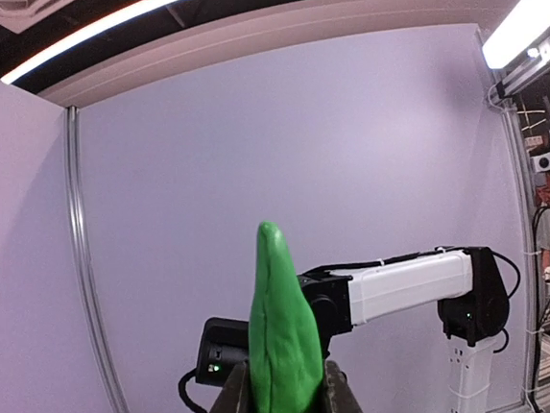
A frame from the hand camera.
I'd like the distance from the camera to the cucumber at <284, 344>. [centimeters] 7.3
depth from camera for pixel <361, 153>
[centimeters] 63.8
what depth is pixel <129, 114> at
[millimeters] 734
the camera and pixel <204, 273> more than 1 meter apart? no
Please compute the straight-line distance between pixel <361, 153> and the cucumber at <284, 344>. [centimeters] 60.7
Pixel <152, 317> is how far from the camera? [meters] 0.696
